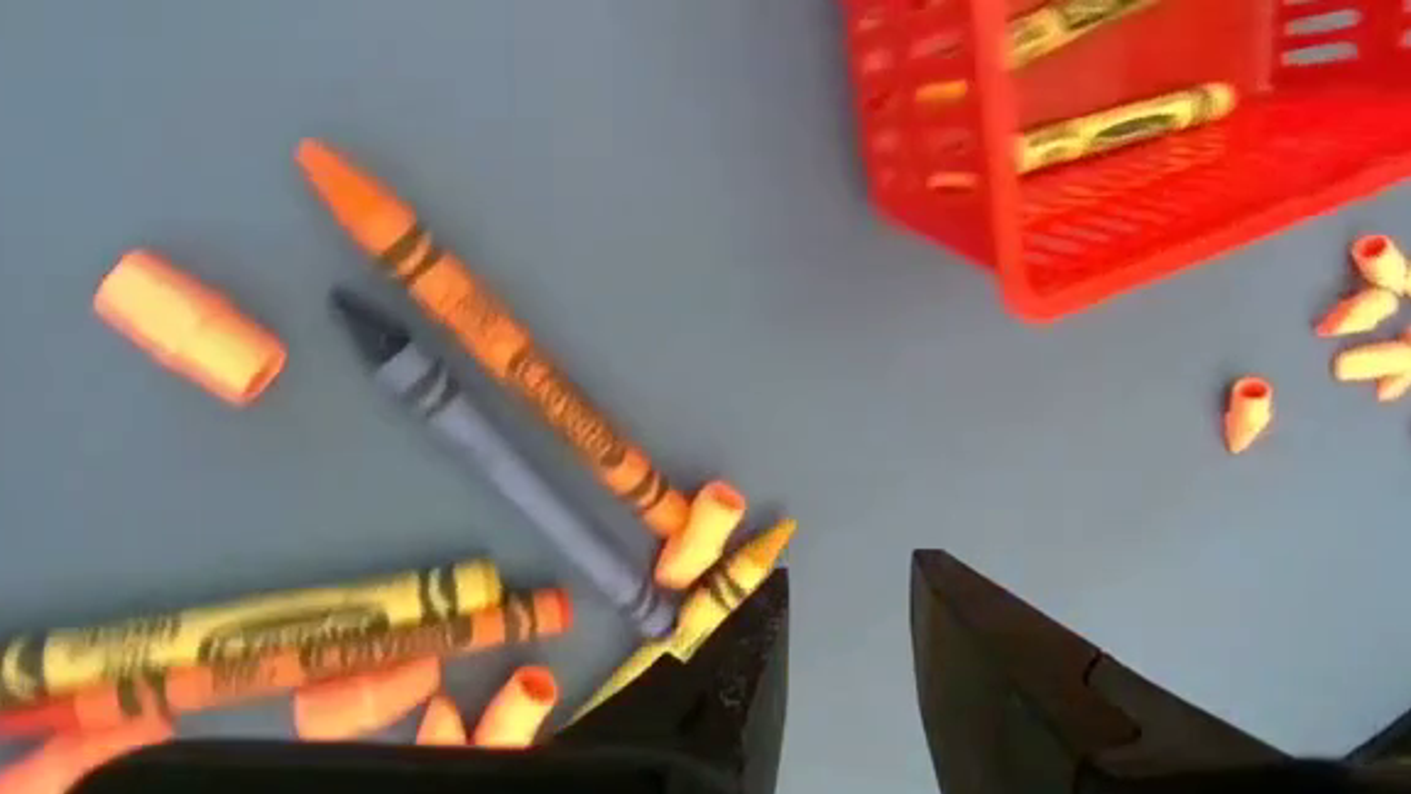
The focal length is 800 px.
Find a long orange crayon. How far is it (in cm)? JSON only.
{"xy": [376, 219], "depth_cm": 12.4}
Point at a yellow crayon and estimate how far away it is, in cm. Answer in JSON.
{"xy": [33, 665], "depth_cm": 12.3}
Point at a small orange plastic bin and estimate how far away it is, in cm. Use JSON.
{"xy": [1382, 84], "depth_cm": 18.3}
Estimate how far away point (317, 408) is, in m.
0.13
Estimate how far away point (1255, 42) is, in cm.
19.7
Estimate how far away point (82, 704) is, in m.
0.13
